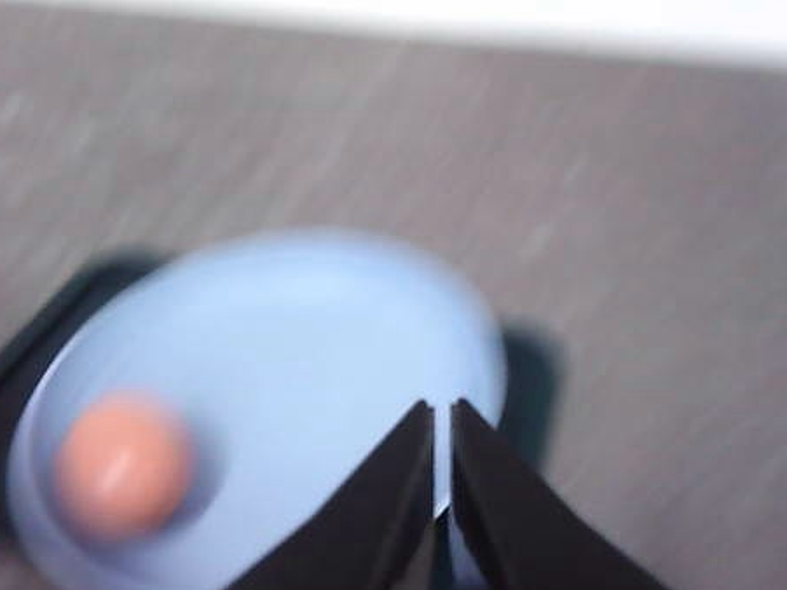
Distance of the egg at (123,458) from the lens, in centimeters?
29.6 cm
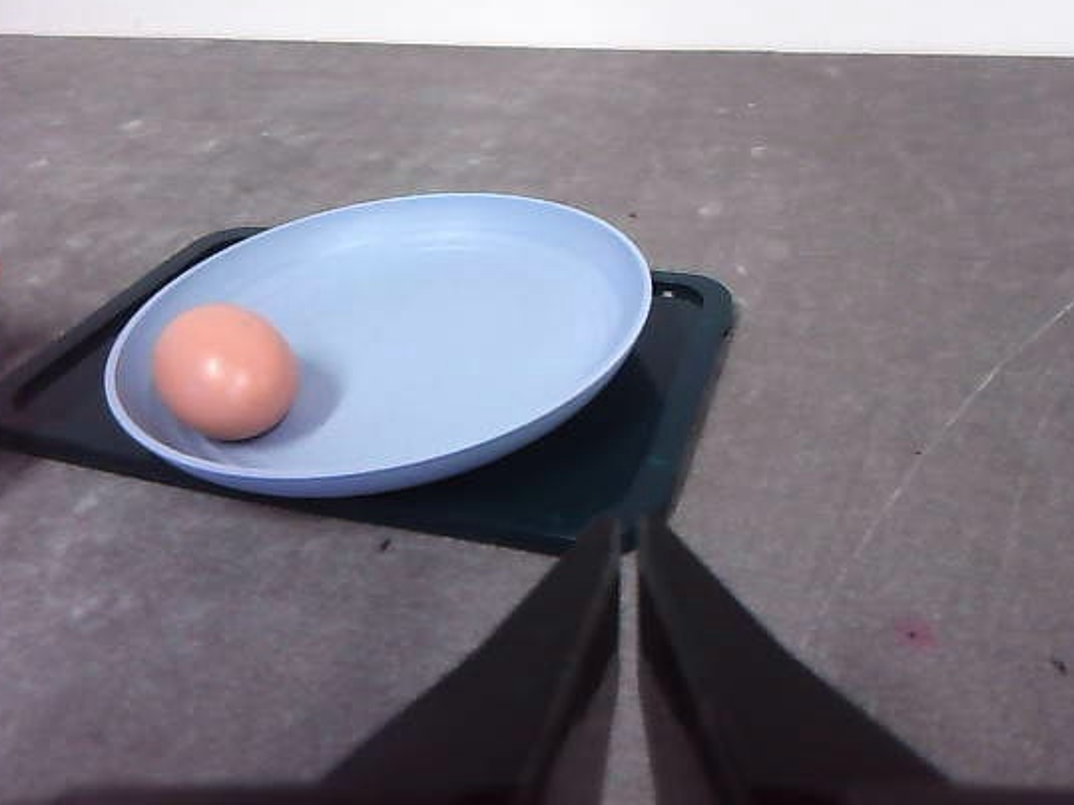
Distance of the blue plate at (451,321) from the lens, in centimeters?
37.6 cm
